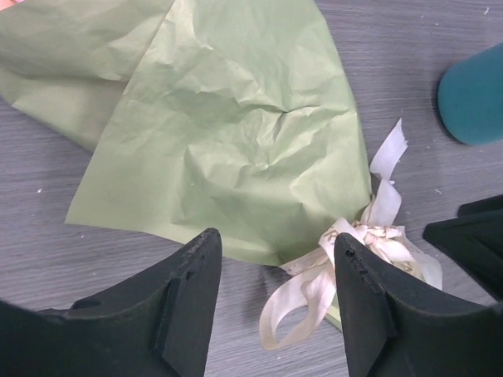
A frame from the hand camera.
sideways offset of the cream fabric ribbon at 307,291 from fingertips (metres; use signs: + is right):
0.020
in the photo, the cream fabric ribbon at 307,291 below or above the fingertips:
below
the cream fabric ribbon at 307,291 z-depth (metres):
0.240
